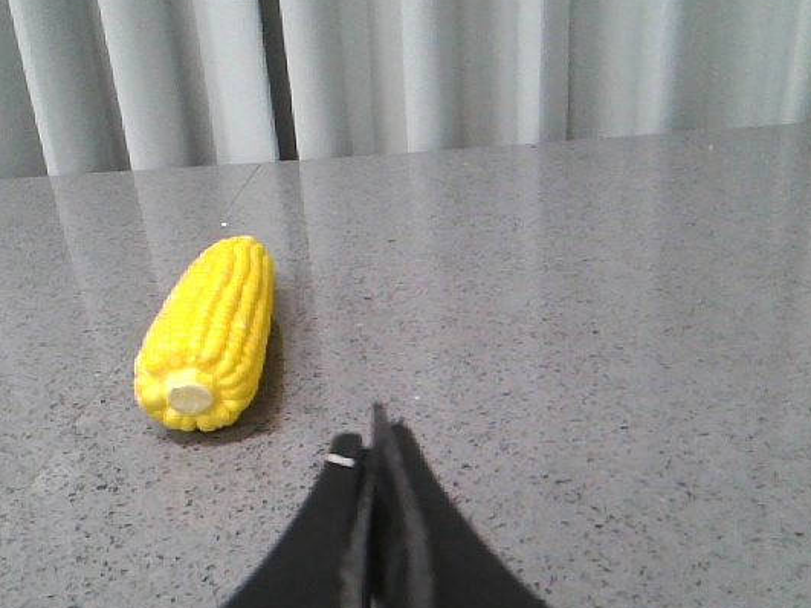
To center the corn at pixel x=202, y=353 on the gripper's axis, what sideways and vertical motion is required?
The sideways and vertical offset from the gripper's axis to the corn at pixel x=202, y=353 is 6.6 centimeters left and 5.8 centimeters down.
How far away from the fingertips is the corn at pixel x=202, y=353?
Measured at the fingertips, my distance to the corn at pixel x=202, y=353 is 18.9 centimeters.
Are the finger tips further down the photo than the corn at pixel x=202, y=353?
Yes.
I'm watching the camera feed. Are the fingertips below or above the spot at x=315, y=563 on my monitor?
In the picture, the fingertips are above the spot at x=315, y=563.
